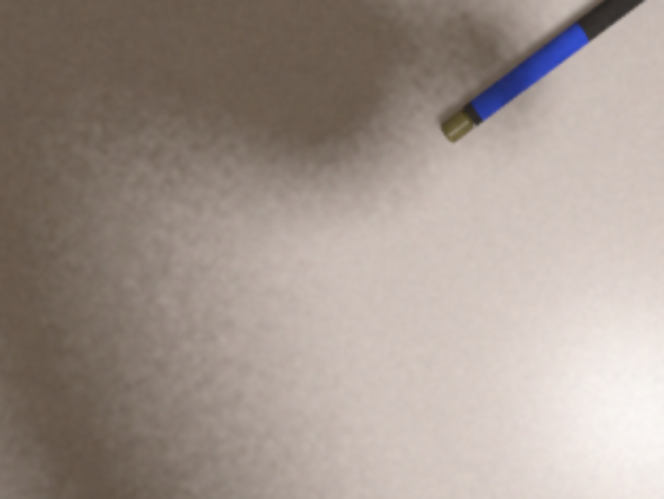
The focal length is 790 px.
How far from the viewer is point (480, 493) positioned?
0.26 meters

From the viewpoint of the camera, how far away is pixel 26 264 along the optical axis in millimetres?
274

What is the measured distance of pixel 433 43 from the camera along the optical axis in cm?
23.9

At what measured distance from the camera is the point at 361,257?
253 mm

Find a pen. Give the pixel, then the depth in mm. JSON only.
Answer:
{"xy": [565, 43], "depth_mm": 225}

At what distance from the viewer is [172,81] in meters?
0.26

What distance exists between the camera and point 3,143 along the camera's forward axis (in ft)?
0.88

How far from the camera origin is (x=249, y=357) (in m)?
0.27
